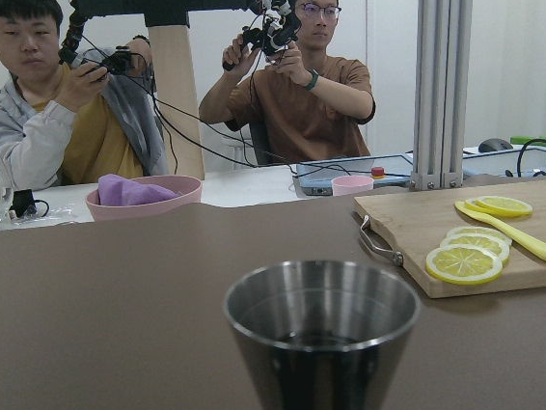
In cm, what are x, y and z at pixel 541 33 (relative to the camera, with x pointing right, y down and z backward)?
(140.8, -90.1, -231.8)

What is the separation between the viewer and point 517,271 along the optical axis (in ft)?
1.173

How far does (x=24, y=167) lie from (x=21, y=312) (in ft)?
3.085

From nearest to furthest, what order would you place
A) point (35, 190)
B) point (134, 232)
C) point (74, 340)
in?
point (74, 340)
point (134, 232)
point (35, 190)

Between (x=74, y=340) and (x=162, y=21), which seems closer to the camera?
(x=74, y=340)

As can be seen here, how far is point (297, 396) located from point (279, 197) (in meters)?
0.862

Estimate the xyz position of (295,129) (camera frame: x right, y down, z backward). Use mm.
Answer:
(80, -266, -1584)

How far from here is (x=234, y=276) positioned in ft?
1.396

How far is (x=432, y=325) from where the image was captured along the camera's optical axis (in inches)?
12.81

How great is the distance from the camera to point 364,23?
7.760 ft

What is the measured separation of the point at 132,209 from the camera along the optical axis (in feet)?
2.227

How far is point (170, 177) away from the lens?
33.93 inches

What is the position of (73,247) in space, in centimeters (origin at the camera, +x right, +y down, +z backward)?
(-23.1, 4.9, -52.6)

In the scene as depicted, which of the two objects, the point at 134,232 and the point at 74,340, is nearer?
the point at 74,340

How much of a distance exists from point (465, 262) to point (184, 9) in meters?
0.969

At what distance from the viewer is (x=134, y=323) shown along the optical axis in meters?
0.358

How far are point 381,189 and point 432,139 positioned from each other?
96 millimetres

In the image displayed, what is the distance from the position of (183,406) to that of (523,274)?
0.278 meters

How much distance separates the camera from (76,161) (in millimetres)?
1392

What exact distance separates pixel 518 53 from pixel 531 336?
2.633 metres

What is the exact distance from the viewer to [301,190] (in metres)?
1.041

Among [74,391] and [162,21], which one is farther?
[162,21]

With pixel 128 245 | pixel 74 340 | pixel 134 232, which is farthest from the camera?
pixel 134 232
